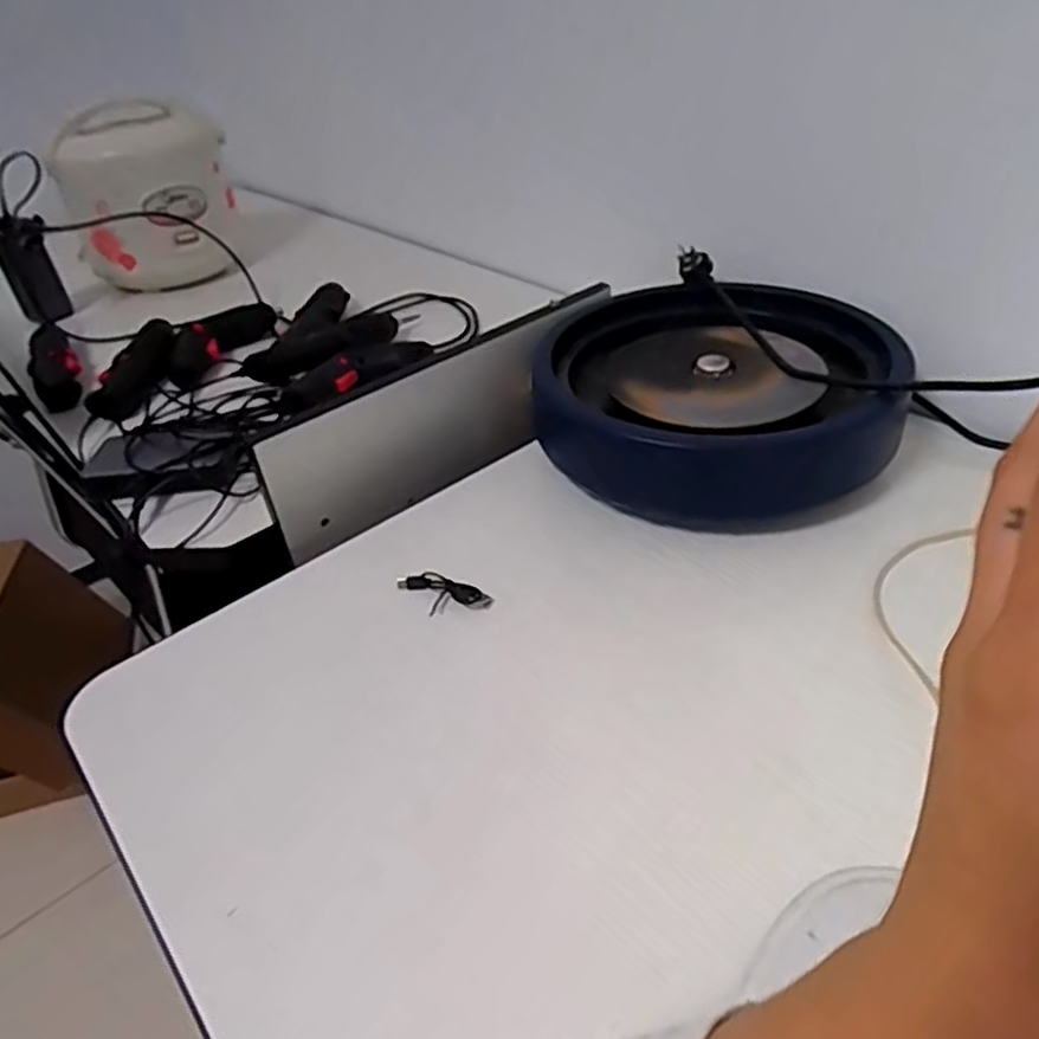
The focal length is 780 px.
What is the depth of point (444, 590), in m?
0.553
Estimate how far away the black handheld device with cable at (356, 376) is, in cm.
82.1
